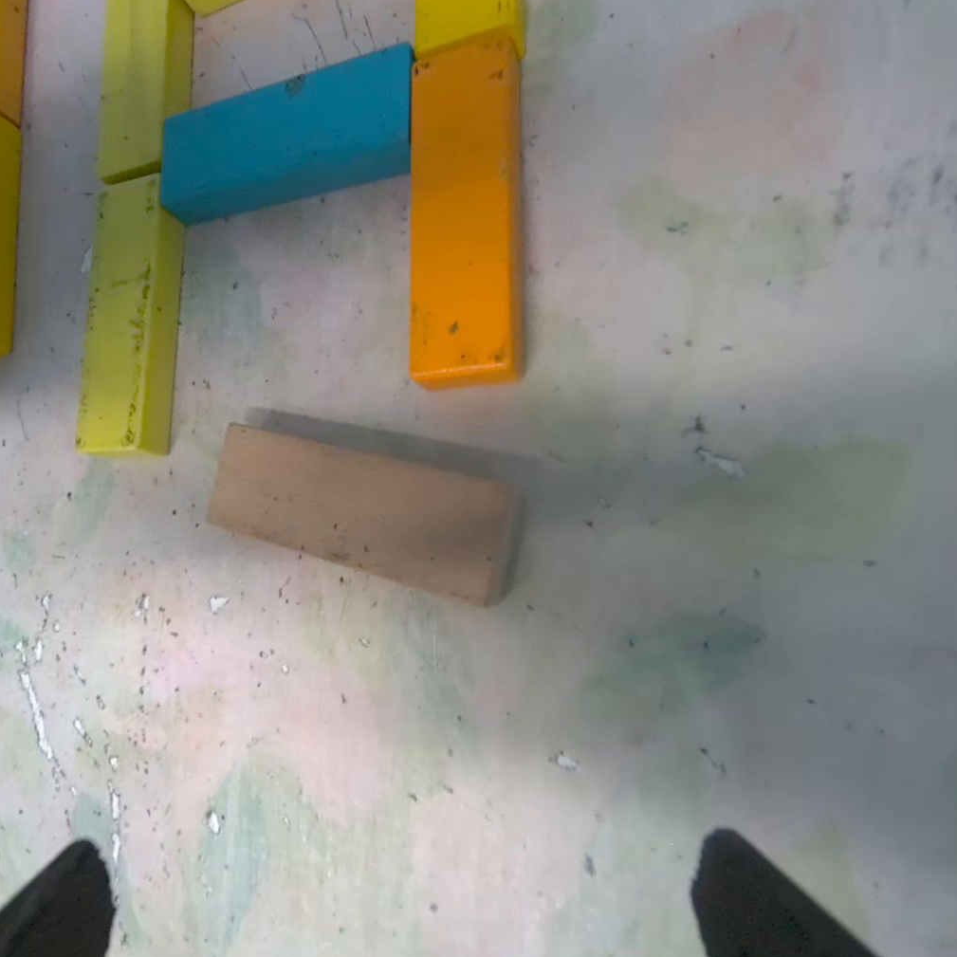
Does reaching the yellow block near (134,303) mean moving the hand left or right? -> left
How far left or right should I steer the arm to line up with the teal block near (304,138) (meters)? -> About 0.027 meters left.
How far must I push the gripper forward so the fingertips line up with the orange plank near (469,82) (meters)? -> Close to 0.146 meters.
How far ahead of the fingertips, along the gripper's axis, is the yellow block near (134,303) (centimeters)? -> 16.0 centimeters more.
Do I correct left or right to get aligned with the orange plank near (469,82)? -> That's right.
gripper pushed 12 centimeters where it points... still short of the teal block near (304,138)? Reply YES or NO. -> YES.
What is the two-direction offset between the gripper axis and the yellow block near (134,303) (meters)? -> It's 0.088 meters left and 0.045 meters up in the gripper's frame.
